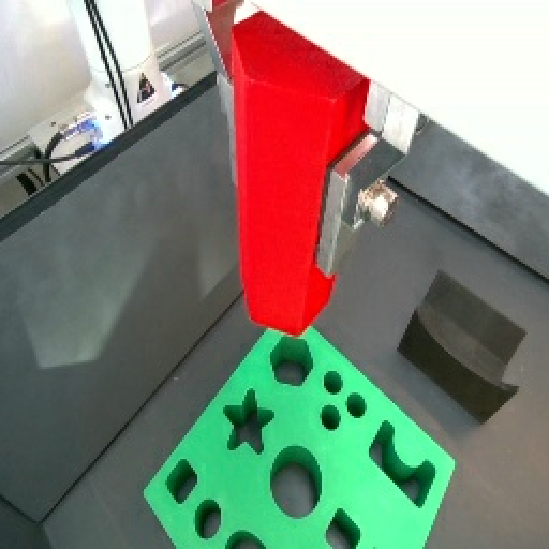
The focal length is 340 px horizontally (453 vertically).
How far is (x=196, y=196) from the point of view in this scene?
0.464 m

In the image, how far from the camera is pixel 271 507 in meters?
0.330

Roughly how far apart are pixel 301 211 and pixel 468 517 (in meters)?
0.388

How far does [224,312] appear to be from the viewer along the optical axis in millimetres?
491

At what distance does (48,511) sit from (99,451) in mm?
65

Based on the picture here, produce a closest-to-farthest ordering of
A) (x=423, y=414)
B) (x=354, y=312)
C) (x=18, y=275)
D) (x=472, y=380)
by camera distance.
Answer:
(x=18, y=275) < (x=472, y=380) < (x=423, y=414) < (x=354, y=312)

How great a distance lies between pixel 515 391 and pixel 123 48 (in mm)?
639

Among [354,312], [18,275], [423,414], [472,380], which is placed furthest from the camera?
[354,312]

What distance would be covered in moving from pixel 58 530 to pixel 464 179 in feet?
2.224

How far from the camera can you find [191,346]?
18.20 inches

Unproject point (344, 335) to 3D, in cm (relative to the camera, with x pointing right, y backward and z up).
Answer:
(10.8, -47.6, -6.2)

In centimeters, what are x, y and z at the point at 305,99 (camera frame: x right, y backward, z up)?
(1.1, -10.0, 4.0)

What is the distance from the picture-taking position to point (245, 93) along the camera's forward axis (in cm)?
10.4

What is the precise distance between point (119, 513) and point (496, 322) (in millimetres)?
504

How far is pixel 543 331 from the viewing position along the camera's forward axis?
0.472 metres

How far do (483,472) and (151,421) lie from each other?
402 millimetres

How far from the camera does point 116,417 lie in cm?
41.0

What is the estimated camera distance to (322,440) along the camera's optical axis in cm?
35.9

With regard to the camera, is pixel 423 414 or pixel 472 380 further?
pixel 423 414

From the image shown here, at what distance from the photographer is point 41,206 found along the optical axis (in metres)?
0.367

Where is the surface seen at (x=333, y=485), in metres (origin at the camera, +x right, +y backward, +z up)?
(0.066, -0.338, -0.159)

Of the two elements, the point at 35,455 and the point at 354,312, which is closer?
the point at 35,455

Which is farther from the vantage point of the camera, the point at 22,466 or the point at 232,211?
the point at 232,211
